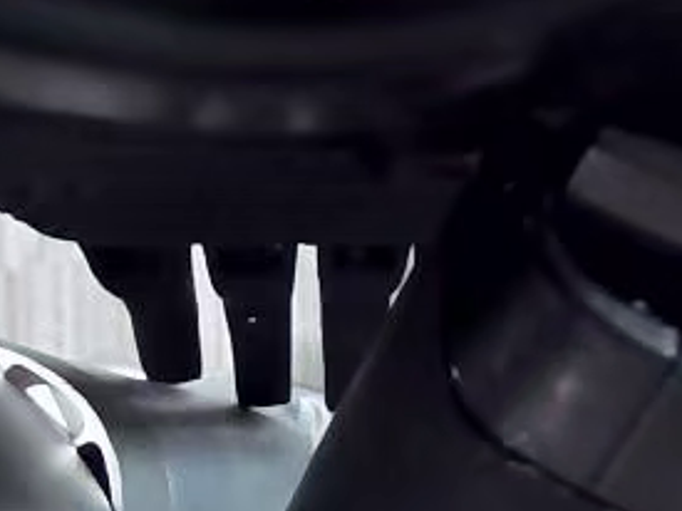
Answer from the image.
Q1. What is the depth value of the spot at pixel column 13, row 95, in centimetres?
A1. 6.5 cm, roughly.

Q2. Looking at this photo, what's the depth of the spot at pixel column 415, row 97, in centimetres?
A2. Somewhere near 6.2 cm.

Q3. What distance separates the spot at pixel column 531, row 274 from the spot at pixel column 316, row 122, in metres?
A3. Estimated: 0.022 m.

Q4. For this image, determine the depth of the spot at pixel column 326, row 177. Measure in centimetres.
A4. It's roughly 7.4 cm from the lens.

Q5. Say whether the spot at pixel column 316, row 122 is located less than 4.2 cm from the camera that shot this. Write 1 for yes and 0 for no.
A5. 0

